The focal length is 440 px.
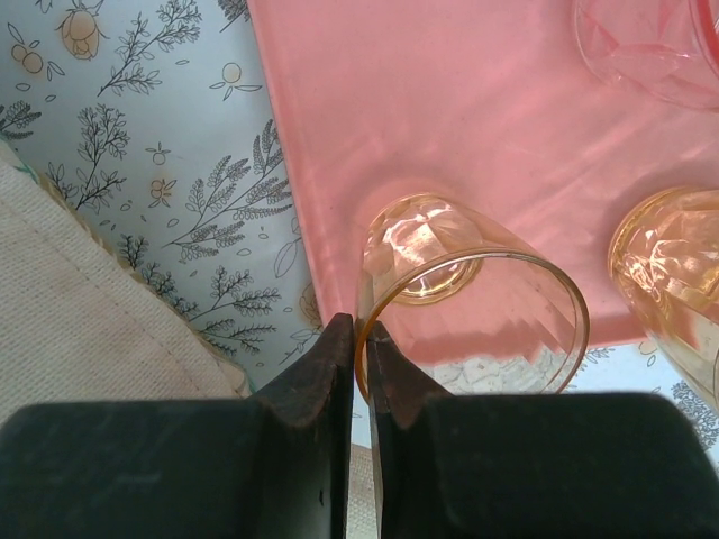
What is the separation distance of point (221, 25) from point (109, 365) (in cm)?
14.2

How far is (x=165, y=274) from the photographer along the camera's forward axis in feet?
0.73

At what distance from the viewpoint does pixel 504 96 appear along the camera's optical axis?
0.602 ft

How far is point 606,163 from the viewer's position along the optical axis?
19.1 centimetres

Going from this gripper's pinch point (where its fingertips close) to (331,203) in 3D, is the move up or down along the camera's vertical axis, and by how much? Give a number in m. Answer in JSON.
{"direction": "up", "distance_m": 0.049}

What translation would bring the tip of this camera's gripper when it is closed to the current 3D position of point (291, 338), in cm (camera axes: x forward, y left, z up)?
(8.4, 3.5, -1.7)

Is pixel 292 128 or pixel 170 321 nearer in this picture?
pixel 170 321

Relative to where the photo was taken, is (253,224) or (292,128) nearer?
(292,128)

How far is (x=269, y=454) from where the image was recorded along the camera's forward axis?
0.03m

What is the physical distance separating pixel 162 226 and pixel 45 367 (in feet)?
0.36

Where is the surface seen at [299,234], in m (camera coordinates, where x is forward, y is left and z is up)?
(0.212, 0.027, 0.017)

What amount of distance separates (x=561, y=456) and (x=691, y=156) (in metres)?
0.21

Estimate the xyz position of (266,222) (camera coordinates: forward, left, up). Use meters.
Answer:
(0.211, 0.042, 0.023)

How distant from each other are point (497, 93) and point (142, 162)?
0.530 ft

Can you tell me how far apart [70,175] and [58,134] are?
1.9 cm

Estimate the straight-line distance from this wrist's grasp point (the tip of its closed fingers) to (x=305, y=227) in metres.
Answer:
0.07

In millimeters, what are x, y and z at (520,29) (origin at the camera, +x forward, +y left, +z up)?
(175, -66, 96)

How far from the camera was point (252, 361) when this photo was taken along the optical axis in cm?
23.9

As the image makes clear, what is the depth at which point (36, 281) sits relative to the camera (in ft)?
0.40

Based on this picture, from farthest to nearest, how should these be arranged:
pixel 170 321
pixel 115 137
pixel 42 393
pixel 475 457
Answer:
pixel 115 137 > pixel 170 321 > pixel 42 393 > pixel 475 457

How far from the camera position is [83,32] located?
0.18 meters

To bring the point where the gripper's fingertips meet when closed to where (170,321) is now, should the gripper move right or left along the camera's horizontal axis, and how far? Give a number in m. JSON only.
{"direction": "left", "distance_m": 0.063}

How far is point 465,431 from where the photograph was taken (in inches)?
1.28

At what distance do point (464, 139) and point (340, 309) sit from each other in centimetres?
9.8

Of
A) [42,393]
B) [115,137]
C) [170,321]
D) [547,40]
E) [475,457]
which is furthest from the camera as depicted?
[115,137]

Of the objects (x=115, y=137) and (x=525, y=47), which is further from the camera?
(x=115, y=137)

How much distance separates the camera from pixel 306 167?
0.20m
